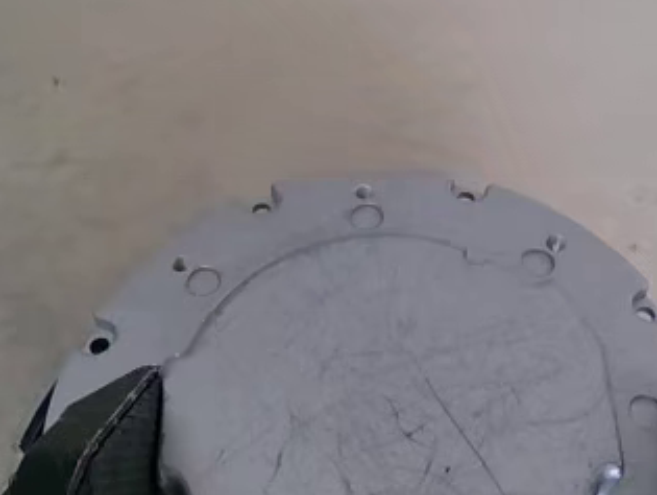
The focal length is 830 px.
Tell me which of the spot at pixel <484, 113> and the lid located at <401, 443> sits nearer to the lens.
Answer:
It looks like the lid located at <401, 443> is nearer.
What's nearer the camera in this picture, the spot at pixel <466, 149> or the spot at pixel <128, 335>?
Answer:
It looks like the spot at pixel <128, 335> is nearer.
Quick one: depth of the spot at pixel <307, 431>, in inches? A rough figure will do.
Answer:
Depth: 4 inches.
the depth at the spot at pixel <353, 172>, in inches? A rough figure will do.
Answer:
That's 6 inches.
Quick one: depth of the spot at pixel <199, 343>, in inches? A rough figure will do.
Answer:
Roughly 4 inches.
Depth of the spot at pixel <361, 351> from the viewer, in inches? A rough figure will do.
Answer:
It's roughly 4 inches from the lens.
